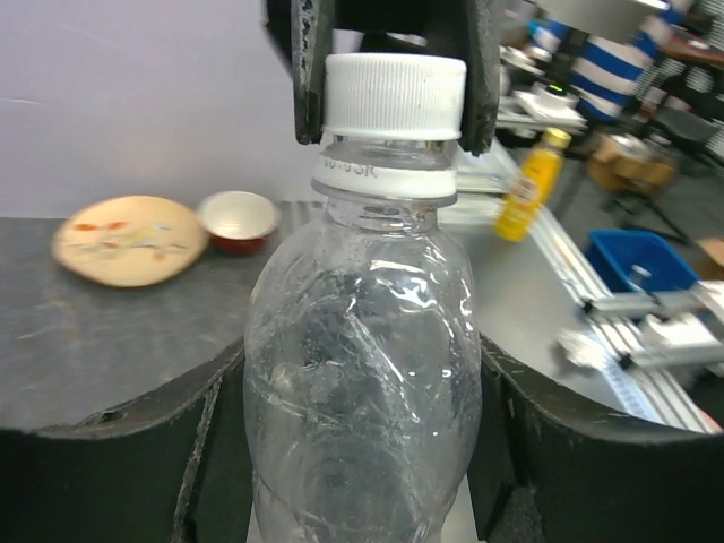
fingertips to the bottle seen at <363, 402> ... 6 cm
